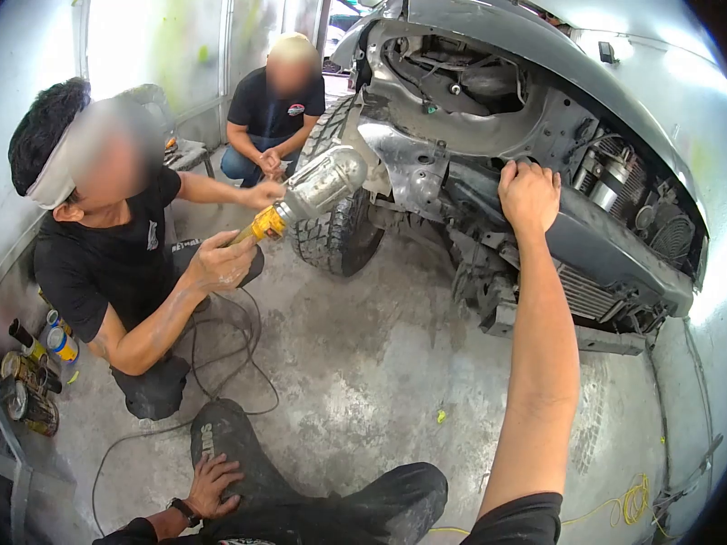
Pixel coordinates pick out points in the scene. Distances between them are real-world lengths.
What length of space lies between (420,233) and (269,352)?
722 mm

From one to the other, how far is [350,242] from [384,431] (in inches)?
24.28

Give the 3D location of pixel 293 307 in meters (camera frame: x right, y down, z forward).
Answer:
(-0.272, 0.138, 1.054)

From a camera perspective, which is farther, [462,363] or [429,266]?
[429,266]

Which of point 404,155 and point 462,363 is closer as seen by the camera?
point 404,155

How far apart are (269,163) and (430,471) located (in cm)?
118.1

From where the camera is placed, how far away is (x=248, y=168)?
1.153m

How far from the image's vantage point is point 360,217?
0.833 meters

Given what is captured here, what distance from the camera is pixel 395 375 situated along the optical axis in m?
0.934

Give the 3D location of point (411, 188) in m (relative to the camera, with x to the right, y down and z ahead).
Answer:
(0.107, -0.182, 0.585)

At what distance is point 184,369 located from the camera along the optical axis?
50.0 cm

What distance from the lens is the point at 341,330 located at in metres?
1.027

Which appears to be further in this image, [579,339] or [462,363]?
[462,363]

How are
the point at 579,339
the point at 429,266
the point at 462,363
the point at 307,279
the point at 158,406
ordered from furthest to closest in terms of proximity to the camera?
the point at 429,266
the point at 307,279
the point at 462,363
the point at 579,339
the point at 158,406

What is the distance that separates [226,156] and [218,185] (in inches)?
22.74

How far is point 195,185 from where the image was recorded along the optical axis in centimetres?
65.4

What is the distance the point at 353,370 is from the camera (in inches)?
35.99

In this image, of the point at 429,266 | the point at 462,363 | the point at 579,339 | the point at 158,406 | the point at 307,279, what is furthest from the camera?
the point at 429,266

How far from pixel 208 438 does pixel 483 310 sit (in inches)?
26.82

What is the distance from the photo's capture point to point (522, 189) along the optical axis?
1.112ft

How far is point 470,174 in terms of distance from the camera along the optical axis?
41.0cm

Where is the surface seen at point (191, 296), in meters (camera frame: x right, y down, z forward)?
(-0.291, 0.041, 0.409)

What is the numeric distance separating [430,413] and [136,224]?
1014mm
